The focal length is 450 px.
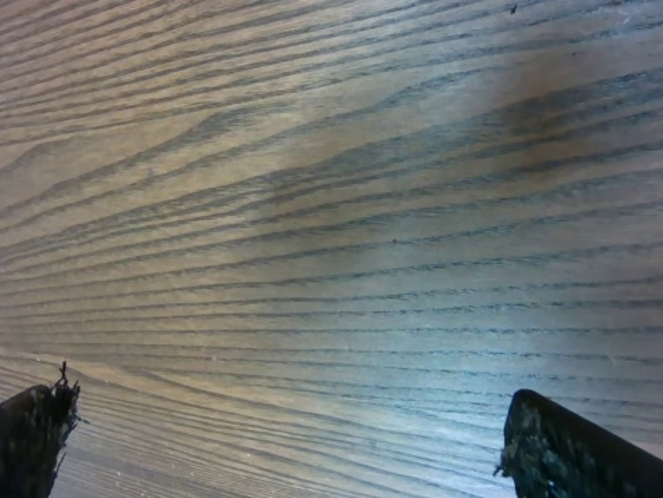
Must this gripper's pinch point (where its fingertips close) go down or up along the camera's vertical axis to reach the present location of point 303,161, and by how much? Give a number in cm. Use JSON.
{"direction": "up", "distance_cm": 6.5}

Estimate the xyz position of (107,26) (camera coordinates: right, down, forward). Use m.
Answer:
(-0.084, -0.083, 0.159)

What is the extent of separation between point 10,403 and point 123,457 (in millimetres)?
223

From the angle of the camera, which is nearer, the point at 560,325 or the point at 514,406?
the point at 514,406

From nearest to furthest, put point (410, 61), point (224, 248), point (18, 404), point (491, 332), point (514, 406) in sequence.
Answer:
point (18, 404) < point (514, 406) < point (410, 61) < point (491, 332) < point (224, 248)

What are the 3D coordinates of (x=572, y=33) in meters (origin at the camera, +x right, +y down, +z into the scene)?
(0.061, -0.055, 0.119)

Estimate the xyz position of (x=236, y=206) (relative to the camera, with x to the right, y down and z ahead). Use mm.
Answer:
(-37, -16, 170)

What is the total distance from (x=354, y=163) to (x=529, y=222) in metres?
0.056

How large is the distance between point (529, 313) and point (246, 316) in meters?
0.107

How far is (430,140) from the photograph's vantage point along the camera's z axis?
13.9 cm

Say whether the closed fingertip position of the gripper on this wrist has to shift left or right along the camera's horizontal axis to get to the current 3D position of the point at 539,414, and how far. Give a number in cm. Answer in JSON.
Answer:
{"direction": "right", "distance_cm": 4.8}

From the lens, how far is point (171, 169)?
17.3 cm

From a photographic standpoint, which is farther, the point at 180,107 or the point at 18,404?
the point at 180,107

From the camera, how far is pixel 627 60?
0.385 ft

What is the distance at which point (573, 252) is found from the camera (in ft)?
0.451

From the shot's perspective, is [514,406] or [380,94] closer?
[514,406]

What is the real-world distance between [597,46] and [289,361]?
14.8 cm

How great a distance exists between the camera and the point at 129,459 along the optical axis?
26.0cm

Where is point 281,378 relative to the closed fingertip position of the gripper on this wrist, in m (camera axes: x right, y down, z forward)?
(-0.013, 0.022, 0.100)

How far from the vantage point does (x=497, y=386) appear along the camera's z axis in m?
0.161

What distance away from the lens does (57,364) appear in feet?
0.819

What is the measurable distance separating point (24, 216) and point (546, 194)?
0.232 m

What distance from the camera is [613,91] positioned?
0.120 metres

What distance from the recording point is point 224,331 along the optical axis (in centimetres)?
19.5

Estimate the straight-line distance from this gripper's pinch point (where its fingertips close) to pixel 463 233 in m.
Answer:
0.082

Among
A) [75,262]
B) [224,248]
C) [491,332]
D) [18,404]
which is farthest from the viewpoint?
[75,262]
